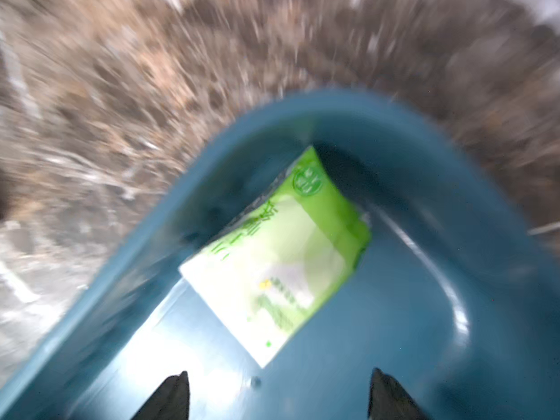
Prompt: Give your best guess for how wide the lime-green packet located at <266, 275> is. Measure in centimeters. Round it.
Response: It measures about 5 cm.

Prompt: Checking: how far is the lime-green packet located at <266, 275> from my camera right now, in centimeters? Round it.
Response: About 12 cm.

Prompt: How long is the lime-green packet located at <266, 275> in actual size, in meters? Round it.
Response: Estimated 0.07 m.

